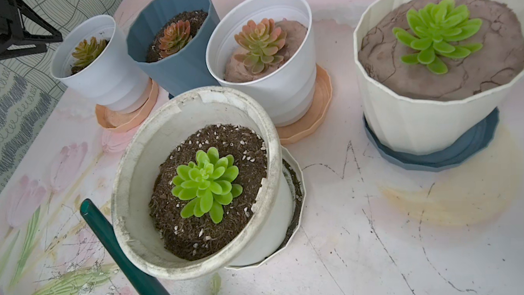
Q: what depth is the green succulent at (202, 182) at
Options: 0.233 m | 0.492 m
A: 0.233 m
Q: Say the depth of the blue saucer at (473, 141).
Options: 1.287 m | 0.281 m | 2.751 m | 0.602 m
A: 0.281 m
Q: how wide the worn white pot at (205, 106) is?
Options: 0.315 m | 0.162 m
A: 0.162 m
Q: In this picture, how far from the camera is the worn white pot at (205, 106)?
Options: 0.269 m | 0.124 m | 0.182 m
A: 0.269 m
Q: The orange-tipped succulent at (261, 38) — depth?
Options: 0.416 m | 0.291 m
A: 0.291 m
